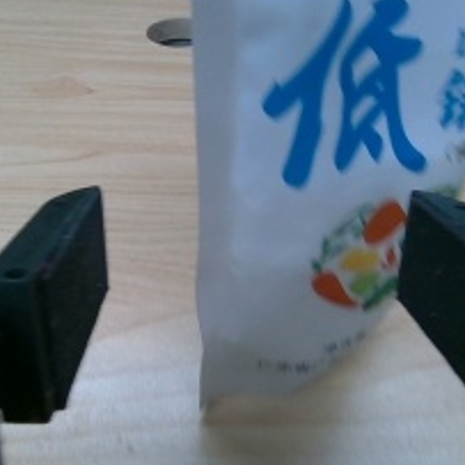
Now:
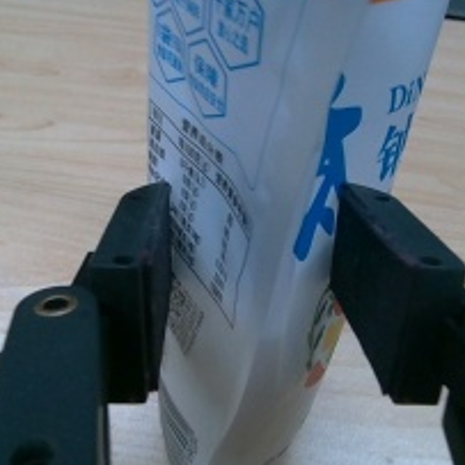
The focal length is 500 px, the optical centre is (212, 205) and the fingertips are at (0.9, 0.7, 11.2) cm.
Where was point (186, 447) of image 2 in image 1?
out of view
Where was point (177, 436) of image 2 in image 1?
out of view
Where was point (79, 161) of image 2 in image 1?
[13, 187]
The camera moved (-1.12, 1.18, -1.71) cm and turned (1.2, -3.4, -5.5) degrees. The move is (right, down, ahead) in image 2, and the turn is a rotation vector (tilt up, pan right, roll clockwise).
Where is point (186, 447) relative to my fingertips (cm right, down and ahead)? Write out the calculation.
Match in image 1: out of view, so can't triangulate
Estimated depth ~ 13.4 cm
Right of the camera = (x - centre x) * depth / focal length = (186 - 212) * 13.4 / 500 = -0.7 cm
Down from the camera = (y - centre y) * depth / focal length = (447 - 205) * 13.4 / 500 = 6.5 cm
Offset = (right, down, depth) - fingertips = (-0.7, 6.5, 13.4) - (0.9, 0.7, 11.2) = (-1.6, 5.8, 2.2) cm
Would the fingertips close on that exact spot? no
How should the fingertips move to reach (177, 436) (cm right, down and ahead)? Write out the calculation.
Match in image 1: out of view, so can't triangulate
Estimated depth ~ 13.8 cm
Right of the camera = (x - centre x) * depth / focal length = (177 - 212) * 13.8 / 500 = -1.0 cm
Down from the camera = (y - centre y) * depth / focal length = (436 - 205) * 13.8 / 500 = 6.4 cm
Offset = (right, down, depth) - fingertips = (-1.0, 6.4, 13.8) - (0.9, 0.7, 11.2) = (-1.9, 5.7, 2.6) cm
Would the fingertips close on that exact spot? no
